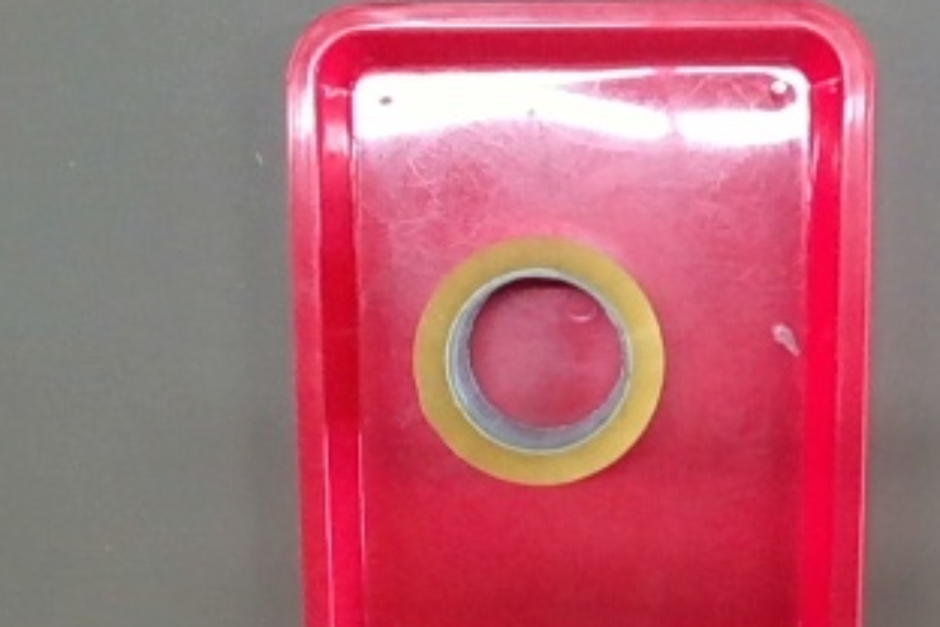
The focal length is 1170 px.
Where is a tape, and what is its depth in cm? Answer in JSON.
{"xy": [516, 450], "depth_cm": 52.7}
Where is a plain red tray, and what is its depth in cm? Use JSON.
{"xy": [685, 140], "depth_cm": 55.7}
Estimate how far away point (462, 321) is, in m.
0.523
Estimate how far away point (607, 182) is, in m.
0.561
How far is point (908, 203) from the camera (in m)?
0.558
